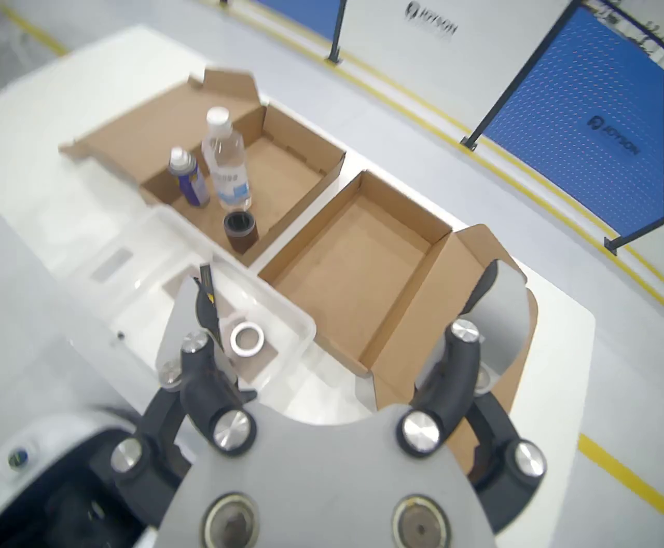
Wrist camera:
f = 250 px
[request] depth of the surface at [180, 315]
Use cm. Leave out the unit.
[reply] 9.4
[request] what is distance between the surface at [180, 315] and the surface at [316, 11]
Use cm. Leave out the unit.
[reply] 301.0
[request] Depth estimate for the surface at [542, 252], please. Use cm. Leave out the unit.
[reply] 171.4
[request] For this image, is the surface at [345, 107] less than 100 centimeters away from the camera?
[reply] No
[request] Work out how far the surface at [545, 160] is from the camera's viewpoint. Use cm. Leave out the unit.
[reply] 184.3
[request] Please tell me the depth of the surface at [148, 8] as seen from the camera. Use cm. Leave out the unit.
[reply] 218.8
